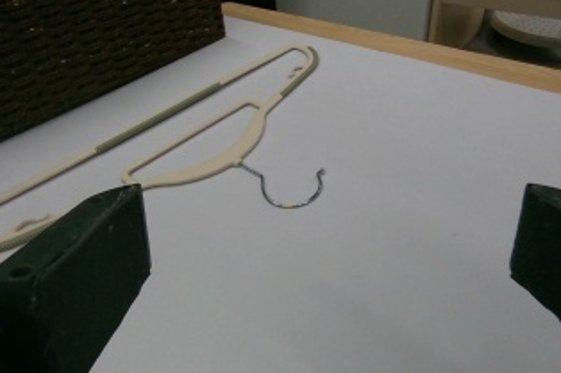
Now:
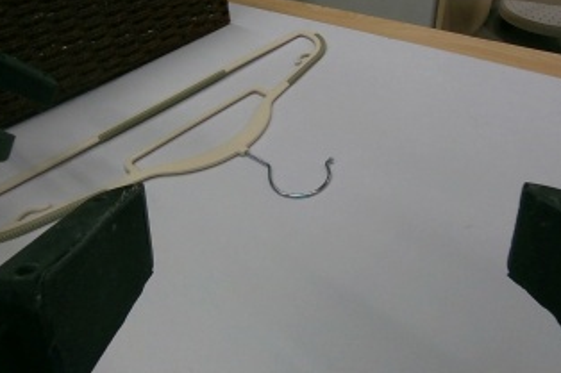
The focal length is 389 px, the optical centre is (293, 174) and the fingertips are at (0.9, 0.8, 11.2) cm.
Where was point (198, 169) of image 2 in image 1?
[194, 180]
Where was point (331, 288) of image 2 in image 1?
[324, 295]
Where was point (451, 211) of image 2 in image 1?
[441, 220]
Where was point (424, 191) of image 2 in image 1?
[414, 201]
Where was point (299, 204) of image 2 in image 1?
[292, 213]
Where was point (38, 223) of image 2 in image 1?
[36, 234]
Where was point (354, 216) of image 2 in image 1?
[345, 226]
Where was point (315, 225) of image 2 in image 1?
[307, 234]
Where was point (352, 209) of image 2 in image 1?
[344, 219]
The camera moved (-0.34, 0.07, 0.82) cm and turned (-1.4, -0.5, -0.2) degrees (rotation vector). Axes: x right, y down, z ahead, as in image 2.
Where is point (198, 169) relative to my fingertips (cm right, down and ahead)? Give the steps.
Match in image 1: (194, 180)
Lens distortion: small
Without the rotation = (194, 180) rotated by (1.4, 0.5, 0.2) degrees = (198, 170)
Shift in y = 170 - 169 = 1 px, too small to triangulate
Depth ≈ 31.2 cm
Right of the camera = (x - centre x) × depth / focal length = (198 - 293) × 31.2 / 389 = -7.6 cm
Down from the camera = (y - centre y) × depth / focal length = (169 - 174) × 31.2 / 389 = -0.4 cm
Offset = (right, down, depth) - fingertips = (-7.6, -0.4, 31.2) - (0.9, 0.8, 11.2) = (-8.5, -1.2, 20.0) cm
Between the fingers? no
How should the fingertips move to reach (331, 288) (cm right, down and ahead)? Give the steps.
Match in image 1: (324, 295)
Lens distortion: small
Without the rotation = (324, 295) rotated by (1.4, 0.5, 0.2) degrees = (327, 285)
Shift in x = 327 - 331 = -4 px, too small to triangulate
Depth ≈ 22.5 cm
Right of the camera = (x - centre x) × depth / focal length = (331 - 293) × 22.5 / 389 = 2.2 cm
Down from the camera = (y - centre y) × depth / focal length = (288 - 174) × 22.5 / 389 = 6.6 cm
Offset = (right, down, depth) - fingertips = (2.2, 6.6, 22.5) - (0.9, 0.8, 11.2) = (1.3, 5.8, 11.3) cm
Between the fingers? no
